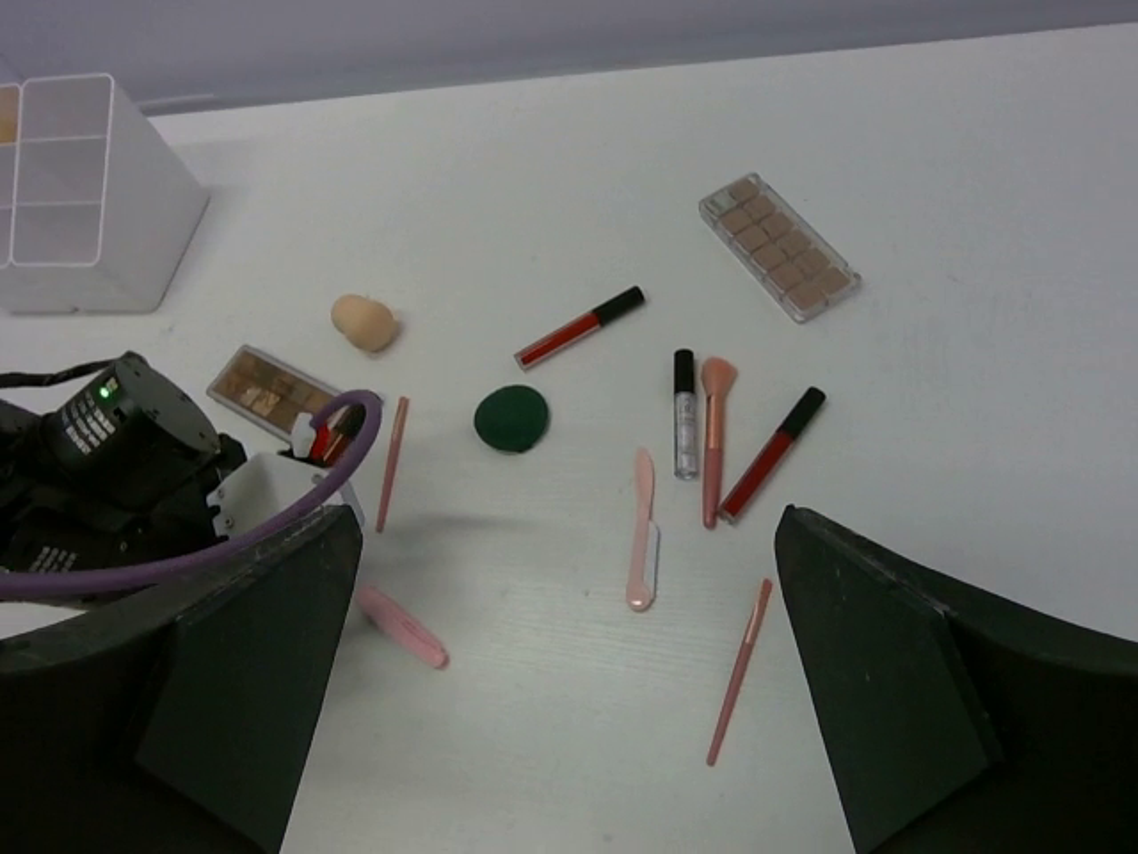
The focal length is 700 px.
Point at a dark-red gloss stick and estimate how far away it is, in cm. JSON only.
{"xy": [779, 443], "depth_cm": 43.0}
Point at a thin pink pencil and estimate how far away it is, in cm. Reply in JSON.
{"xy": [400, 410], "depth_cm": 51.6}
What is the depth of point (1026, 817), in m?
0.068
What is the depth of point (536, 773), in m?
0.387
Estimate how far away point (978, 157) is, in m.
0.502
